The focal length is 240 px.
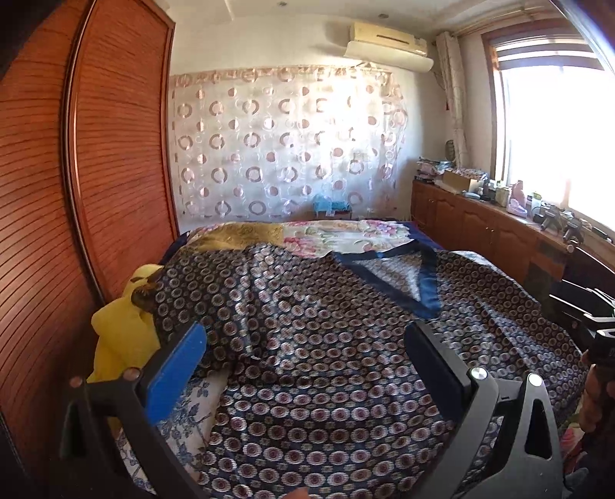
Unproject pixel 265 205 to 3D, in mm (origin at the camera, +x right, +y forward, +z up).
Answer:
(-362, 2120, 457)

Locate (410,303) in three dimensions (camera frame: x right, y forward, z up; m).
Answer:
(0.162, 0.332, -0.074)

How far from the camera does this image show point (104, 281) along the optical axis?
0.589 m

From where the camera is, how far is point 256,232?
46.4 cm

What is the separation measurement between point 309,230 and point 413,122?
1.627m

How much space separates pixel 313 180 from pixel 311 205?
0.230m

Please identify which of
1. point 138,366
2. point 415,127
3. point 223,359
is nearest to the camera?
point 223,359

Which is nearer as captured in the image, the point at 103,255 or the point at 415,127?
the point at 103,255

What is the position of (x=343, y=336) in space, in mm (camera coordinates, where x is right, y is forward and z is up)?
(47, 280, -102)

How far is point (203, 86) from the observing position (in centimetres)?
158.3

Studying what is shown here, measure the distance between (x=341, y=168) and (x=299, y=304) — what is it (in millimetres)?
1961

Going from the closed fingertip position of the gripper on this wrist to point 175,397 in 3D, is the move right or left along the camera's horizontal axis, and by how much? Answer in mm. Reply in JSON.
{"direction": "left", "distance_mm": 51}

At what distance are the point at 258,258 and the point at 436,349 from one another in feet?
0.954

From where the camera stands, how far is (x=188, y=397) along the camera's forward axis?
20.2 cm

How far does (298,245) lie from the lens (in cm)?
123.3

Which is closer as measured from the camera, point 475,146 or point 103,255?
point 103,255

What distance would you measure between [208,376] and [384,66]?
8.297ft

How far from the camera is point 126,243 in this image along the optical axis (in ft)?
2.455

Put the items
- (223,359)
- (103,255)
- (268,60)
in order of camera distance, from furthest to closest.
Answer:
1. (268,60)
2. (103,255)
3. (223,359)

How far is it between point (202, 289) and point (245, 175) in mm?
1918

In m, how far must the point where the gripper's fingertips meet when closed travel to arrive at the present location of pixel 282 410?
0.138

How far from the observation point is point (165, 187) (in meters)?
1.083

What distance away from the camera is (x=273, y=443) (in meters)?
0.167

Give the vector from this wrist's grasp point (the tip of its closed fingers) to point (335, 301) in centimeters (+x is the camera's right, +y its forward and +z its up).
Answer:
(4.4, 20.5, -3.2)

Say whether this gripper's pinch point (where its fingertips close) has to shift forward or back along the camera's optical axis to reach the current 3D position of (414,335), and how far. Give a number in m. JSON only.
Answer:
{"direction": "back", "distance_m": 0.036}

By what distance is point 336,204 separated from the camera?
6.882 feet

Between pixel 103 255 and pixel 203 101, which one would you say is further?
pixel 203 101
